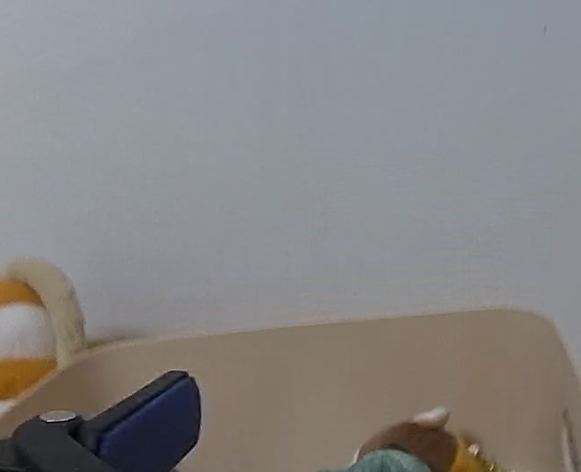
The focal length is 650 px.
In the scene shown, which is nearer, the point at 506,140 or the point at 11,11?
the point at 506,140

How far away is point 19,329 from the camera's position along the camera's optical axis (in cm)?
42.4

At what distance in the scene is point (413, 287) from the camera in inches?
19.23

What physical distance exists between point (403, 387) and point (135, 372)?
16.8 centimetres

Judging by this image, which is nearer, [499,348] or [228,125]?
[499,348]

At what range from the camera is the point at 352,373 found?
37.1cm

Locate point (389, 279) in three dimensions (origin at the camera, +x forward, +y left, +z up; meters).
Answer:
(0.492, -0.074, -0.033)

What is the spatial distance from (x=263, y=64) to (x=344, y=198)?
0.381 ft

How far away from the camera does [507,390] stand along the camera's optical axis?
0.339 m

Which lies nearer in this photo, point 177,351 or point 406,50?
point 177,351

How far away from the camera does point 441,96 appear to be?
17.58 inches

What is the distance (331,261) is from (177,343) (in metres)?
0.151

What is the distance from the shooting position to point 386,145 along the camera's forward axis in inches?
18.35

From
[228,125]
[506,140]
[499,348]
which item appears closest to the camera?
[499,348]

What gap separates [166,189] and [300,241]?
116 millimetres

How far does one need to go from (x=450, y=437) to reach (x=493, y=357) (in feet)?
0.169

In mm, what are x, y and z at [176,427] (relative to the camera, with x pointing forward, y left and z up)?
(121, 22, -36)

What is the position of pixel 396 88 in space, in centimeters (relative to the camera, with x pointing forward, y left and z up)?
(45.3, -7.3, 10.4)

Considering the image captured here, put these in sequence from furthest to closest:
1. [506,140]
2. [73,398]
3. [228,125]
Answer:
[228,125] → [506,140] → [73,398]

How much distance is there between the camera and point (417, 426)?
0.324m

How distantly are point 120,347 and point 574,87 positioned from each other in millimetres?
350

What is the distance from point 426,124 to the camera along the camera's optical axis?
454mm

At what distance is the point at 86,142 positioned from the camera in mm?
530
